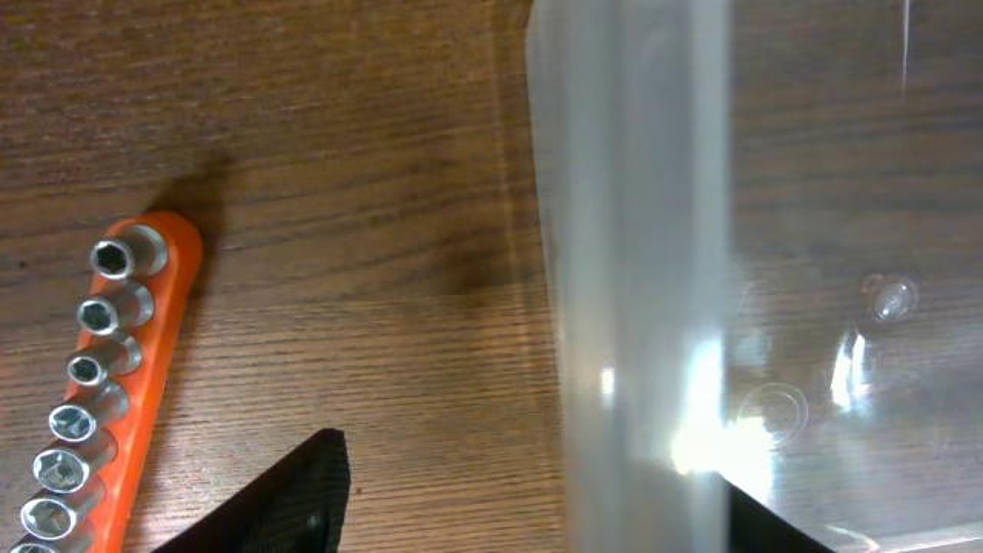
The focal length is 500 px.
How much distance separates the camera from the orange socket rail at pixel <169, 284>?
110 mm.
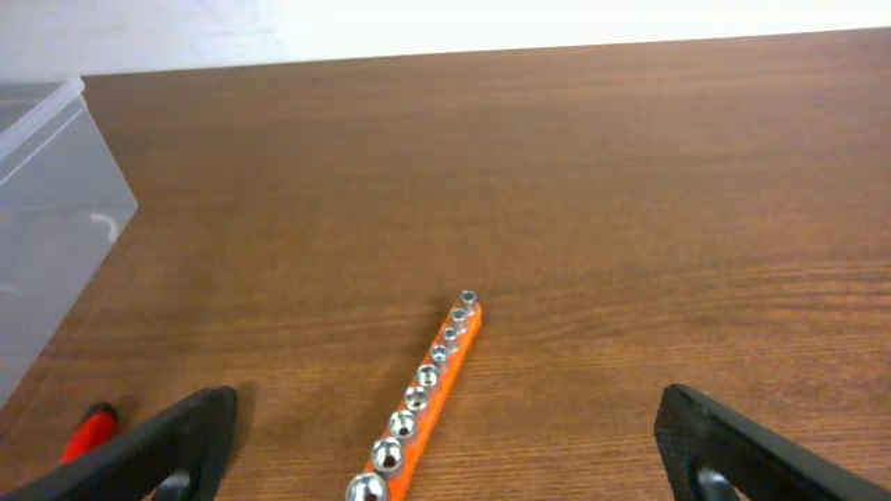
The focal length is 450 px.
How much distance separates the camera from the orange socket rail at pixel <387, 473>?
178 mm.
